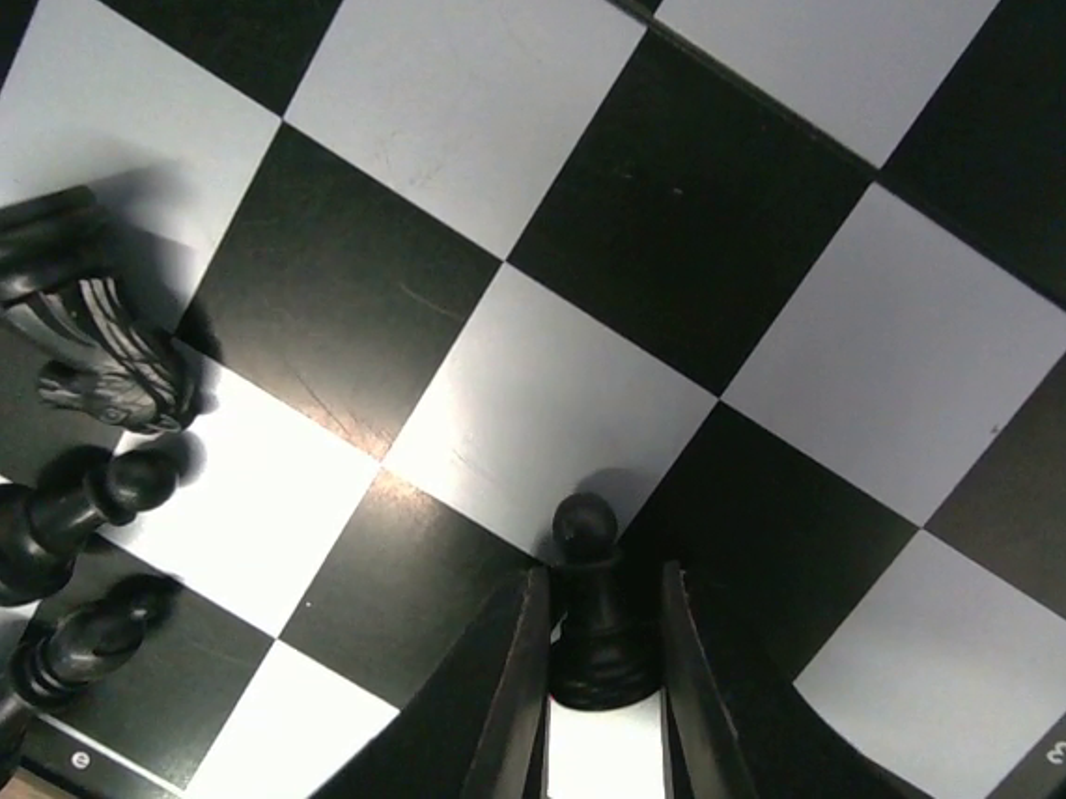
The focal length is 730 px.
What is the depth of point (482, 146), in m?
0.087
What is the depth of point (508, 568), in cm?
9.8
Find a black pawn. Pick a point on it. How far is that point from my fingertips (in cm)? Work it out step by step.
Where the fingertips would meet: pixel (603, 613), depth ≈ 9.5 cm
Black pawn: pixel (605, 658), depth ≈ 8.2 cm
Forward = object depth - fingertip depth = 8.2 - 9.5 = -1.3 cm
Right of the fingertips ≈ 0.0 cm
Down from the fingertips ≈ 0.0 cm
Distance = sqrt(forward^2 + right^2 + down^2) = sqrt((-1.3)^2 + 0.0^2 + 0.0^2) = 1.3 cm
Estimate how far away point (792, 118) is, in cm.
8.4
